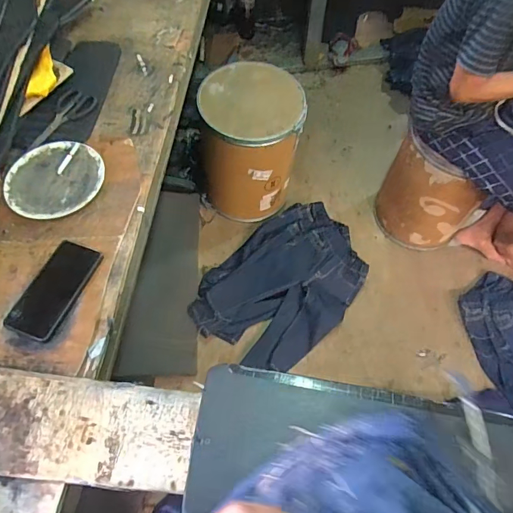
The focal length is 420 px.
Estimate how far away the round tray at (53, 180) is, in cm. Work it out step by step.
Edge pixels: (3, 180), (104, 180)
Actual size parallel to the image plane ≈ 18.3 cm
Apparent size = 104 - 3 = 101 px
Depth = focal length * actual size / apparent size = 420 * 18.3 / 101 = 76.1 cm
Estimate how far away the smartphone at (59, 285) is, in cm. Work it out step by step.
Edge pixels: (83, 245), (23, 334)
Actual size parallel to the image plane ≈ 17.0 cm
Apparent size = sqrt((83 - 23)^2 + (334 - 245)^2) = 107 px
Depth = focal length * actual size / apparent size = 420 * 17.0 / 107 = 66.7 cm
